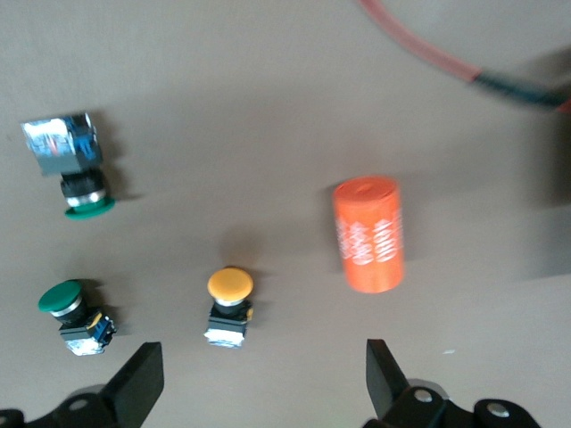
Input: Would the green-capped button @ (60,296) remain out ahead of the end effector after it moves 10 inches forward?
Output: no
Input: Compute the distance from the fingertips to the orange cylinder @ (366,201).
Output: around 4.8 inches
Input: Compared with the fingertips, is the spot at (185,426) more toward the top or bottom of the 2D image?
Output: bottom
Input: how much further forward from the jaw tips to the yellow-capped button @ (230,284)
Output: around 5.6 inches
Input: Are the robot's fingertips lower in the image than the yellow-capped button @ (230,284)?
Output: yes
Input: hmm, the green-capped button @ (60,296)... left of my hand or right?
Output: left
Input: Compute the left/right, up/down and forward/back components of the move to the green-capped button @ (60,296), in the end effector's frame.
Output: left 8.4 inches, down 1.2 inches, forward 6.6 inches
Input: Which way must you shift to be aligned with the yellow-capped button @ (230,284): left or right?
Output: left
